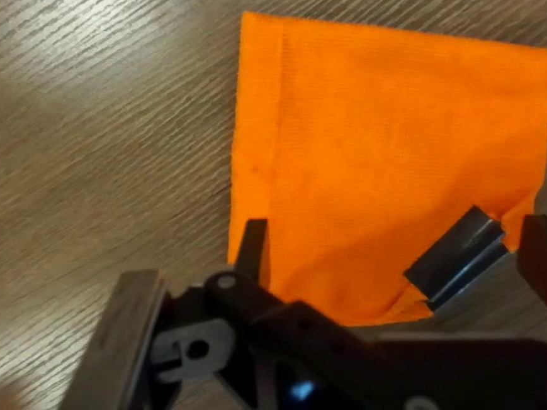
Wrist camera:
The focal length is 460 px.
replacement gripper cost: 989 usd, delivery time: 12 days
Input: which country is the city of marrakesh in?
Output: marrakesh is in morocco.
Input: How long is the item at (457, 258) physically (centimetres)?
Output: 5.3 cm
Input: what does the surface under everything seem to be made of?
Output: it seems to be wood or a wood-look laminate, with a visible grain.
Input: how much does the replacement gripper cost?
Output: the replacement gripper costs 989 usd.
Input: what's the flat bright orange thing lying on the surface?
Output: it looks like a piece of cloth, maybe a small towel or napkin.
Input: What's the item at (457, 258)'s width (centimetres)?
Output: 2.8 cm
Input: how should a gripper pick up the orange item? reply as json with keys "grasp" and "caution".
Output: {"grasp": "pinch a free edge or corner and lift slowly", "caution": "it's soft and may fold or drag, so watch the dark piece at its lower right corner"}
